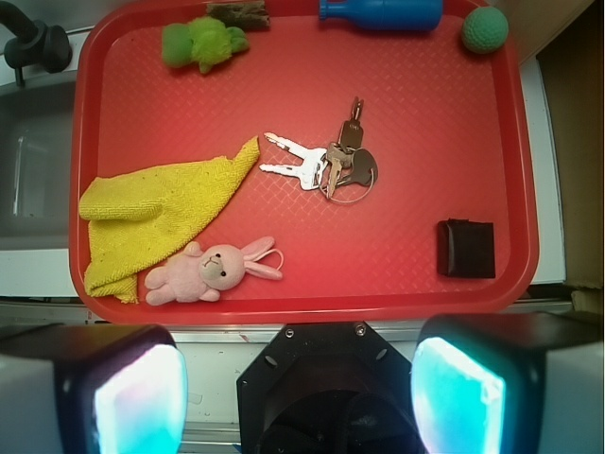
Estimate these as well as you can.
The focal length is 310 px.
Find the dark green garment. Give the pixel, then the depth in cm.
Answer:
No dark green garment in view, so I can't say.
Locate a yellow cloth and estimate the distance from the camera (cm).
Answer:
156,218, 31 centimetres
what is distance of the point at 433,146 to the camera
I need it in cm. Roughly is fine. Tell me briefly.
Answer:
About 31 centimetres from the camera.
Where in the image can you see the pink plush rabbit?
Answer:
210,273
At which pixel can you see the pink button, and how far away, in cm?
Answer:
I can't spot any pink button.
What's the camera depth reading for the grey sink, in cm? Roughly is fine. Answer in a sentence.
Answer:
It's 34 centimetres away.
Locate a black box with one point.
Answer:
466,247
